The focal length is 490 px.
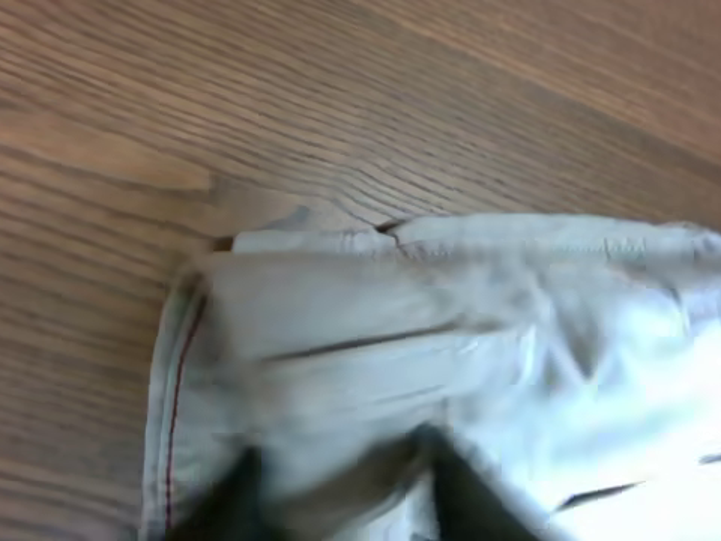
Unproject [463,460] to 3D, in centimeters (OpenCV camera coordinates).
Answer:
(1.6, 2.9, 7.5)

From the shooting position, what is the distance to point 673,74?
24.3cm

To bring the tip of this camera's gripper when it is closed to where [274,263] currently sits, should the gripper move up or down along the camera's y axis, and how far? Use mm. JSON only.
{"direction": "up", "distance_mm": 37}

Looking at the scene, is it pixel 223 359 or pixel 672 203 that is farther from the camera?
pixel 672 203

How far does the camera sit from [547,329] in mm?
204

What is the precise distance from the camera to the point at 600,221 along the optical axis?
22.8 centimetres

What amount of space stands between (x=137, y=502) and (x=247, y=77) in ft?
0.556

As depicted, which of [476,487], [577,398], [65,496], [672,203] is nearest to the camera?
[476,487]

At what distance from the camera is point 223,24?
196 millimetres

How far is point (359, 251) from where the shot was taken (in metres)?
0.200

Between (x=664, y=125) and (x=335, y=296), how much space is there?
0.187 metres

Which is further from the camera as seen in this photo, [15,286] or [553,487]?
[553,487]

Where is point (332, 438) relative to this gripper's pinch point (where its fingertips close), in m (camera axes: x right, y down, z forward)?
(-0.010, 0.031, 0.094)

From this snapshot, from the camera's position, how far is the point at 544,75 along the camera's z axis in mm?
227

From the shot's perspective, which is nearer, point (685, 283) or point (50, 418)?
point (50, 418)

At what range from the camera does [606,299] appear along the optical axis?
208 millimetres

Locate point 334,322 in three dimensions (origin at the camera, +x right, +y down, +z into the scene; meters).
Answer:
(-0.010, 0.020, 0.189)

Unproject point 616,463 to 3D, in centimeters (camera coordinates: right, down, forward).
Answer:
(11.4, 8.6, 21.5)

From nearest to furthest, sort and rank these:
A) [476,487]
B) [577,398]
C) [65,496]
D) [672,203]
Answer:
[476,487] → [65,496] → [577,398] → [672,203]

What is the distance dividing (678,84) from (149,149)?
0.824 feet

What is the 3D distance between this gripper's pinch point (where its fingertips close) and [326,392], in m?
0.093

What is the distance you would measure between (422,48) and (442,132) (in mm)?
38

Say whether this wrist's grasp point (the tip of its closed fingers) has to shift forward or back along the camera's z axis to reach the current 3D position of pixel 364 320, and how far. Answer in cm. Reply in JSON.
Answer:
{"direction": "forward", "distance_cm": 9.6}

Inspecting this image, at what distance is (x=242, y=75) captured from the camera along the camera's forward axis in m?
0.197

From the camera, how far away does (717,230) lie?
0.244 m
